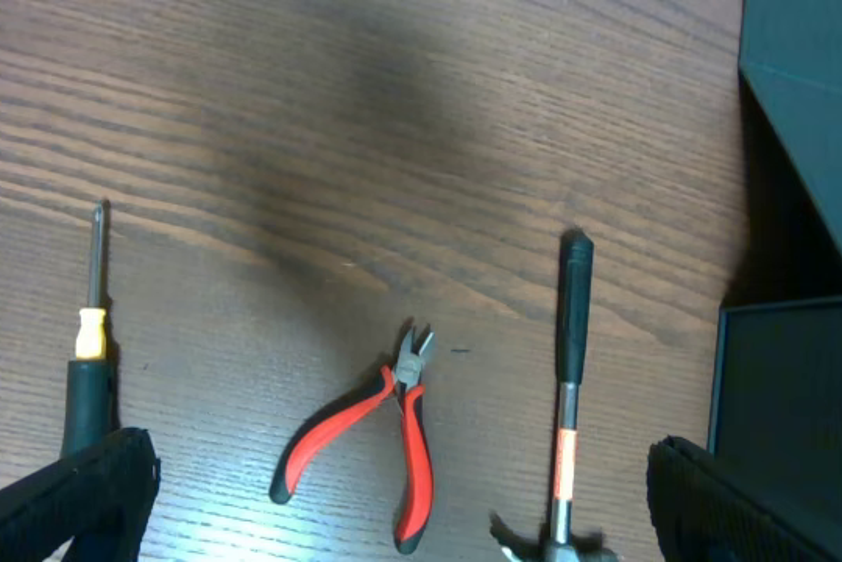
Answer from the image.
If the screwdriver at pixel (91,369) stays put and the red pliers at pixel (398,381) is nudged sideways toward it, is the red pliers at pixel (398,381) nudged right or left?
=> left
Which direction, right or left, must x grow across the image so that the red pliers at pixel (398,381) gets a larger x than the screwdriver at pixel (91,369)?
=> right
